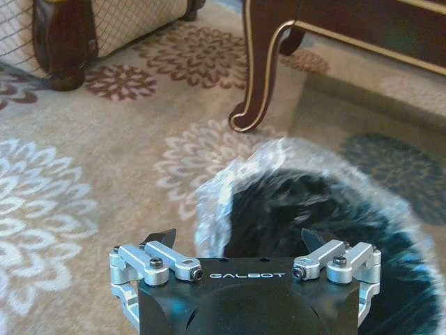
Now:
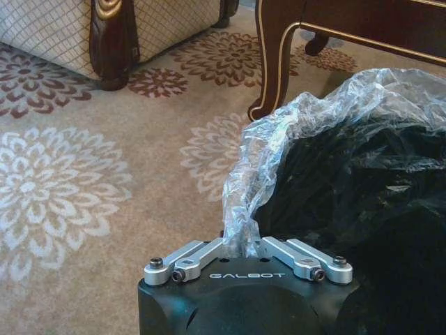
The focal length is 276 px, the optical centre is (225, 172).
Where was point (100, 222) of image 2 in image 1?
[57, 270]
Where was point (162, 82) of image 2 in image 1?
[126, 81]
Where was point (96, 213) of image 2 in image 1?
[51, 257]
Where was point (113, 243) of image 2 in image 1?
[77, 300]
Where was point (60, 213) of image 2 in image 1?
[0, 262]
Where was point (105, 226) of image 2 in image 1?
[64, 275]
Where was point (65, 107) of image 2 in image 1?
[2, 112]
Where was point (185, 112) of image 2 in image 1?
[156, 118]
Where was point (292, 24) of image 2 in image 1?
[284, 24]
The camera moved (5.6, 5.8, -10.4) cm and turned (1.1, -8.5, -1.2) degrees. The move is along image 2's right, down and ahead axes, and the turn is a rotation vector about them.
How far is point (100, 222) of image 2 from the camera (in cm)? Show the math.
Match in image 1: (57, 270)
Lens distortion: small
With the camera's turn undone = (57, 270) rotated by (-1.1, 8.5, 1.2) degrees = (106, 266)
Parallax in y = 266 - 222 = 44 px
Pixels from centre = 266 - 172 = 94 px
Depth = (focal length * move down - pixels from centre * move ahead) / parallax = (276 * 5.8 - 94 * (-10.4)) / 44 = (1600.8 - (-977.6)) / 44 = 2578.4 / 44 = 58.6 cm
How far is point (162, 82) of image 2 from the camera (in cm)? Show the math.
Match in image 1: (126, 81)
Lens distortion: small
With the camera's turn undone = (126, 81) rotated by (-1.1, 8.5, 1.2) degrees = (172, 89)
Parallax in x = 172 - 162 = 10 px
Pixels from centre = 172 - 225 = -53 px
Depth = (focal length * move right - pixels from centre * move ahead) / parallax = (276 * 5.6 - (-53) * (-10.4)) / 10 = (1545.6 - 551.2) / 10 = 994.4 / 10 = 99.4 cm
